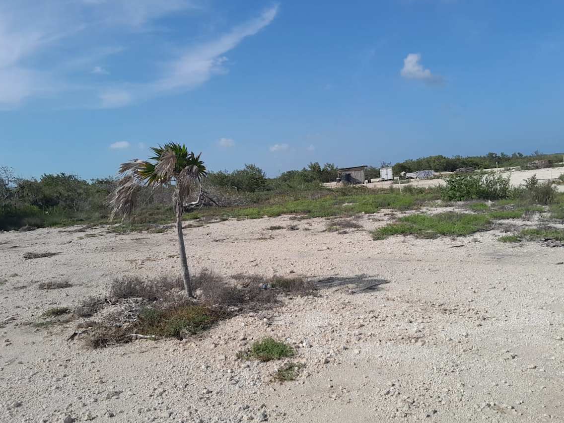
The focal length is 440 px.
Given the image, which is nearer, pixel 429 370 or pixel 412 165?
pixel 429 370

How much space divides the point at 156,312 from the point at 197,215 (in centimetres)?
1670

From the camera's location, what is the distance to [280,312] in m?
6.36

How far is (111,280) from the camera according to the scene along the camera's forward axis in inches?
349

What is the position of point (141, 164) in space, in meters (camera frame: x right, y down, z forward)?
(-2.15, -0.72, 6.67)

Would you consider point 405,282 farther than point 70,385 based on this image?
Yes

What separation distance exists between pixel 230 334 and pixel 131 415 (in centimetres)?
188

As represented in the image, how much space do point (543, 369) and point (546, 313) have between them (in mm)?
1757

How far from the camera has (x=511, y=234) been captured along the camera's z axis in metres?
11.3

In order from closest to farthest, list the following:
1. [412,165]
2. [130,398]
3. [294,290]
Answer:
[130,398] → [294,290] → [412,165]

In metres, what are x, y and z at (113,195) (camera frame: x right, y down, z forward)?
(-2.66, -0.25, 6.92)

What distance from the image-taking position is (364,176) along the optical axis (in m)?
46.0

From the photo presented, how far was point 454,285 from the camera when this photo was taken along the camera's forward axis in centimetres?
725

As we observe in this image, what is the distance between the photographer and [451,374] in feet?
14.1

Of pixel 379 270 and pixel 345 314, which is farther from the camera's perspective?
pixel 379 270

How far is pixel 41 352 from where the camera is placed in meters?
5.25

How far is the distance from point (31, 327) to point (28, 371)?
1.62 meters

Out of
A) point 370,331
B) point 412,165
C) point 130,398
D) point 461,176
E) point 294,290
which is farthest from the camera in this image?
point 412,165

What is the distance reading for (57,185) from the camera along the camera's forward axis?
30.8 meters

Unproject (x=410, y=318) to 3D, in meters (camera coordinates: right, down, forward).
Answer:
(1.71, 1.42, 5.83)

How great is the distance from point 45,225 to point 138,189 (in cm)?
1842

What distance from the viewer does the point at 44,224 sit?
22.5m

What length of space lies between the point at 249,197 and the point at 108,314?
24.7 meters
